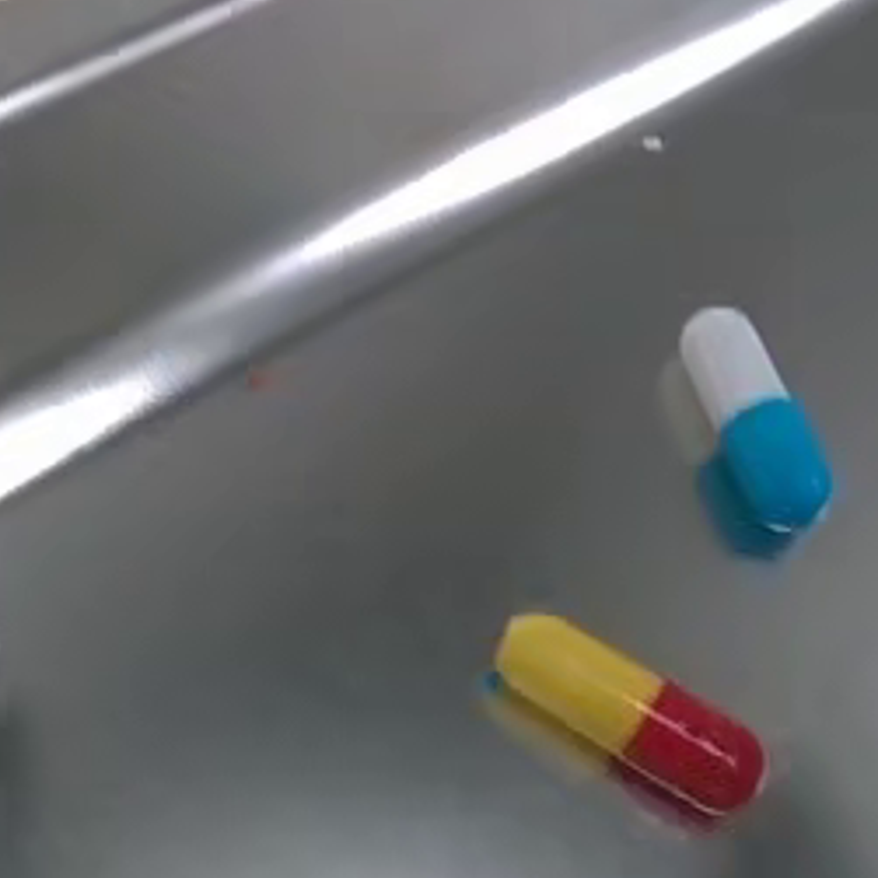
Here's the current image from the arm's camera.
how big is the red-yellow capsule at <589, 687> lengthwise
Tell me briefly.
close to 2.3 cm
Work out how far the red-yellow capsule at <589, 687> is from the paired blue-white capsule at <767, 442>. Tell me briefly.
2.9 cm or so.
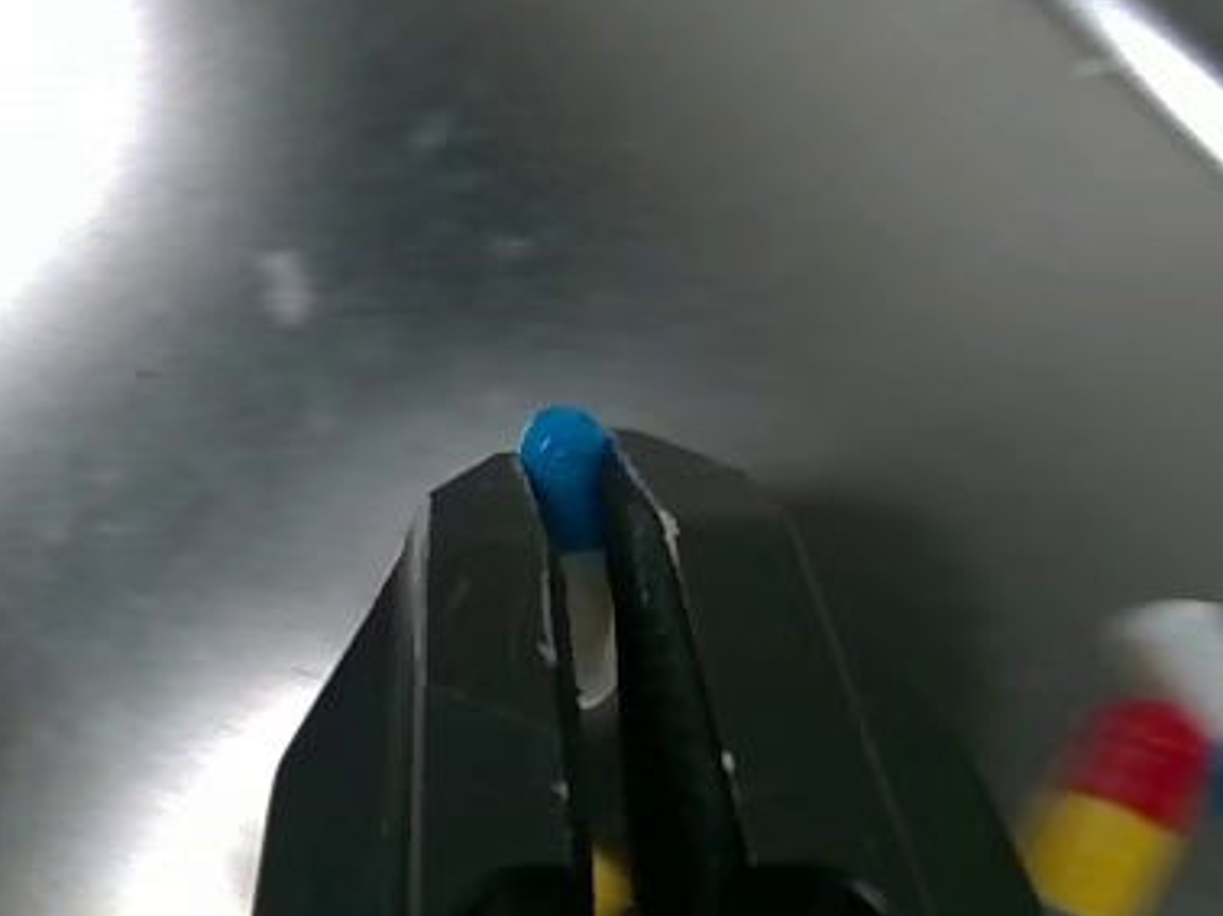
Work out how far the red-yellow capsule at <1104, 839> is from the paired blue-white capsule at <564, 448>. Tell me briefly.
5.9 cm or so.
